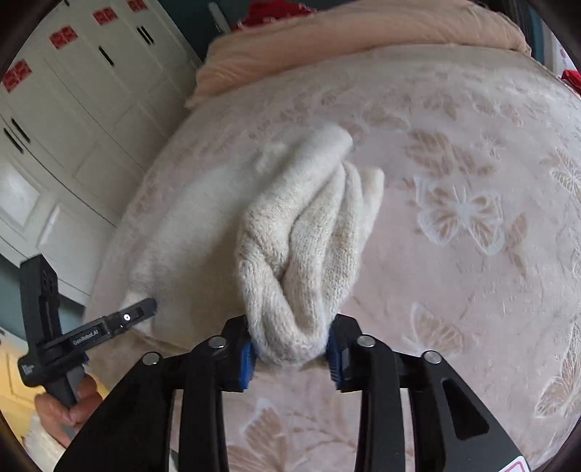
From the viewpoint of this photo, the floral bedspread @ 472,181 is 21.5cm away.
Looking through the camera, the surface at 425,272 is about 19.3cm away.
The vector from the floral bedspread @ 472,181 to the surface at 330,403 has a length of 30.4cm.
